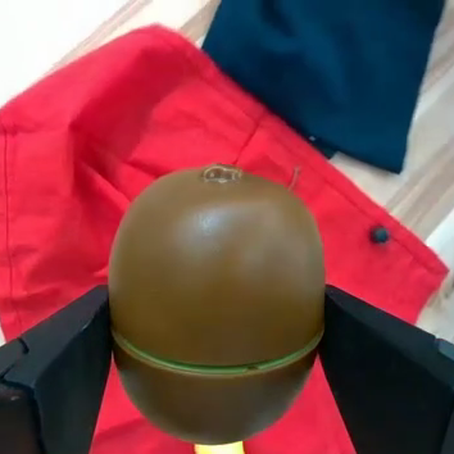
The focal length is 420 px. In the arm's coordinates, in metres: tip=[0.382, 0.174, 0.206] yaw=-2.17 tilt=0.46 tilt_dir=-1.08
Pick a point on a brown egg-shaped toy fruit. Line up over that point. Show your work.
Brown egg-shaped toy fruit: pixel (217, 289)
Spot straight below the gripper: (221, 306)
Offset right in the picture ≈ -0.010 m
Offset up in the picture ≈ 0.006 m
Picture right, in the arm's axes = (cos(yaw), sin(yaw)) = (cos(-2.17), sin(-2.17)) = (-0.564, -0.826)
Picture up, in the arm's axes = (-sin(yaw), cos(yaw)) = (0.826, -0.564)
Move = offset right × picture right + offset up × picture up = -0.010 × (-0.564, -0.826) + 0.006 × (0.826, -0.564) = (0.011, 0.005) m
Target = tip + move = (0.382, 0.174) + (0.011, 0.005) = (0.393, 0.179) m
Length of the move = √(0.011² + 0.005²) = 0.012 m
Lined up already (within 0.02 m)? 0.012 < 0.02, so yes
